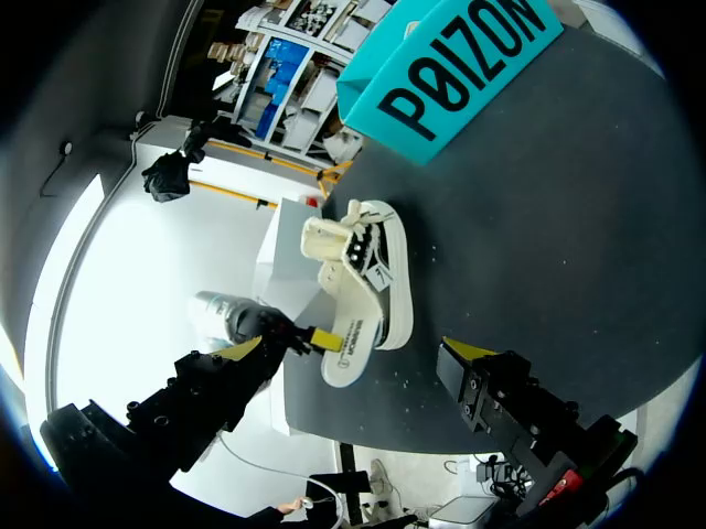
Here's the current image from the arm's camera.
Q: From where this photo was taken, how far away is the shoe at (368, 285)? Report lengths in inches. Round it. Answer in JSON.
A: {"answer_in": 12}
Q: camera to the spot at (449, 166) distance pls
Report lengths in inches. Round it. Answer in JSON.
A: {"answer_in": 12}
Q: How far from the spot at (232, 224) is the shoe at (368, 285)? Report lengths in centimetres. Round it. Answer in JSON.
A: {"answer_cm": 205}
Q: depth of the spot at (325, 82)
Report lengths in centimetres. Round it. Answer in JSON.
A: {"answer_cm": 158}
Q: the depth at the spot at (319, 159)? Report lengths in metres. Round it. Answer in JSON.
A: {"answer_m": 2.43}
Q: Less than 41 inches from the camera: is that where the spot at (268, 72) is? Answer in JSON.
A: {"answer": false}
